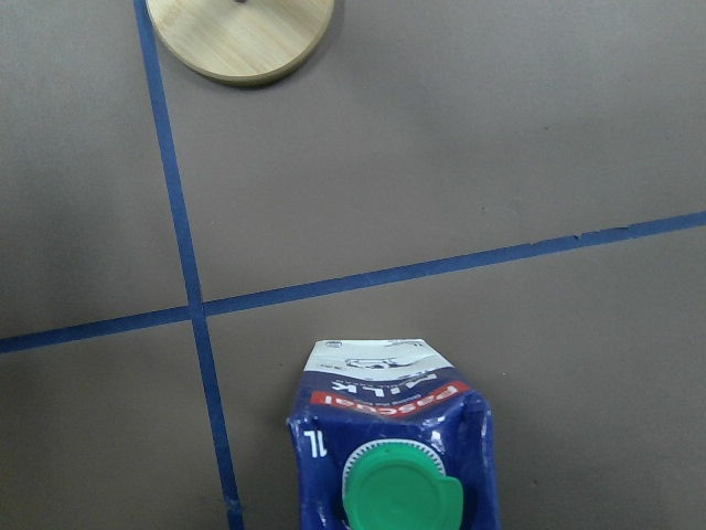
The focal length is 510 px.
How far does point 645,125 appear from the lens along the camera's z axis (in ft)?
1.168

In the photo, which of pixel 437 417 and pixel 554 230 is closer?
pixel 437 417

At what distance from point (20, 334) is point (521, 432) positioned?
34.7cm

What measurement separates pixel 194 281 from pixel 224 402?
85 millimetres

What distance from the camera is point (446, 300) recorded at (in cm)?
35.2

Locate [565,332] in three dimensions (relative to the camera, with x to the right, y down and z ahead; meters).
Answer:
(0.146, 0.045, 0.354)

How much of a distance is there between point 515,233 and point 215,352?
22.1 centimetres

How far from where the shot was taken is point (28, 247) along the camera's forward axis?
0.345 m

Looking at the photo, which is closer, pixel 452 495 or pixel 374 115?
pixel 452 495

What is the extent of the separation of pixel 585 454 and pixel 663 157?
213mm

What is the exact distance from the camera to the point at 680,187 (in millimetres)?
357

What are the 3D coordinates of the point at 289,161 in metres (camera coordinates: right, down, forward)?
(-0.044, -0.072, 0.350)

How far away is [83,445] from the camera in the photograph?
0.346 meters

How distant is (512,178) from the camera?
35.4 centimetres

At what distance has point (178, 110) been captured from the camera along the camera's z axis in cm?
34.8

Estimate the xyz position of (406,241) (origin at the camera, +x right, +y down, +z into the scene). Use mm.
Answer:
(36, -18, 352)

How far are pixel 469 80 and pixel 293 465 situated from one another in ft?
0.950

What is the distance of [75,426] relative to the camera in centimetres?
34.6

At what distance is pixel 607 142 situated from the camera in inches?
13.99

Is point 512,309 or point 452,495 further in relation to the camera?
point 512,309

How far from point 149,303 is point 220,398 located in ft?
0.263
